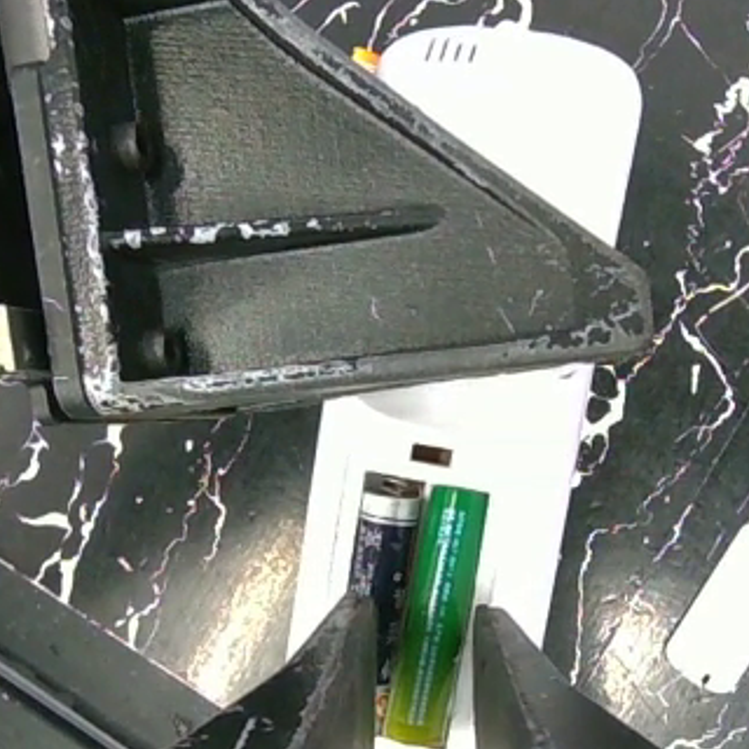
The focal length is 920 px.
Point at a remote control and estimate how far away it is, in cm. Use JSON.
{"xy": [513, 120], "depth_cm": 14.3}
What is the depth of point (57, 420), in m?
0.144
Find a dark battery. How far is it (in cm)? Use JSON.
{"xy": [385, 541], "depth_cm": 15.2}
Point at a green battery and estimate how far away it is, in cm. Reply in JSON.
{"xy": [441, 602], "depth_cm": 15.0}
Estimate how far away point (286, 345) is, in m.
0.141
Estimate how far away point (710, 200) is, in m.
0.343
